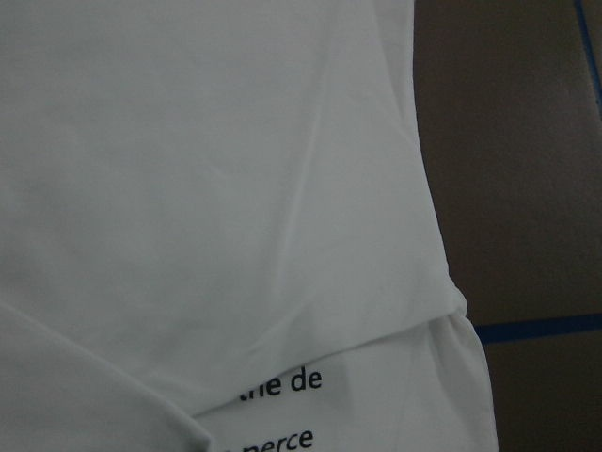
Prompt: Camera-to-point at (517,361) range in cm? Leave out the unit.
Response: 23.4

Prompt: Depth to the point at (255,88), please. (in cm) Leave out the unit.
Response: 20.2

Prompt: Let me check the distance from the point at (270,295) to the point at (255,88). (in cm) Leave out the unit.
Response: 9.5

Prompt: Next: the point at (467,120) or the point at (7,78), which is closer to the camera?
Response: point at (7,78)

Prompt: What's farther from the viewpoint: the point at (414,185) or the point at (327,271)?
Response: point at (414,185)

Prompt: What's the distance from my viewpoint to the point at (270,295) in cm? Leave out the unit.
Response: 18.1

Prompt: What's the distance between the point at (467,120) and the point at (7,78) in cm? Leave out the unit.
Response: 23.0

